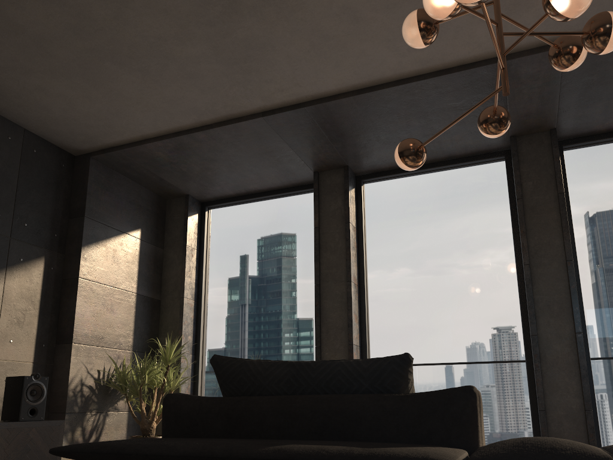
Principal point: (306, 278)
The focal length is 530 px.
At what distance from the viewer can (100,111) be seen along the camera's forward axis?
4.43 meters

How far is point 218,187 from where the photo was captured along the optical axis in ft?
19.2

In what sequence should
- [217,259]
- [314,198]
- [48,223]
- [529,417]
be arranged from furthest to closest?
[217,259] > [314,198] > [48,223] > [529,417]

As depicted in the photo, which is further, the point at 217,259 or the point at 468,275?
the point at 217,259

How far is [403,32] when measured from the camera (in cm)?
275

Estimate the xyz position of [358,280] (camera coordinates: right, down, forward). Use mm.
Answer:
(525, 15, 5302)

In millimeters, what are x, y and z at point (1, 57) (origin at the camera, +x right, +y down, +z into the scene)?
(-2157, -1560, 3739)

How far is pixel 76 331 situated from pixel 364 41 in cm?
344

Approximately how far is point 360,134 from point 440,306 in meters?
1.76

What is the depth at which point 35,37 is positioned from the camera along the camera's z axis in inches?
139

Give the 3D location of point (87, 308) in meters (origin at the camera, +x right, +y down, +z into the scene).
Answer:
(-2.03, 0.28, 4.91)

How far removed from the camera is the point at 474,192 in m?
5.10

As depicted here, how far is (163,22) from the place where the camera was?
134 inches

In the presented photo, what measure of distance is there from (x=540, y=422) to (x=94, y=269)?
415 cm

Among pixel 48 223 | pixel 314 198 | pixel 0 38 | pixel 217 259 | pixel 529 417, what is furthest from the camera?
pixel 217 259

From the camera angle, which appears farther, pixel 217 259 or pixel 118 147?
pixel 217 259

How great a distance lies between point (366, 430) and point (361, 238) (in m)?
4.38

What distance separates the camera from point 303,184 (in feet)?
19.0

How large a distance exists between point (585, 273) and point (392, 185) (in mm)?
1975

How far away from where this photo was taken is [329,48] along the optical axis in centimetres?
366

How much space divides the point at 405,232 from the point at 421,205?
31cm

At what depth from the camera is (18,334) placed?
4434mm

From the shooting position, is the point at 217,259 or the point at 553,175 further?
the point at 217,259
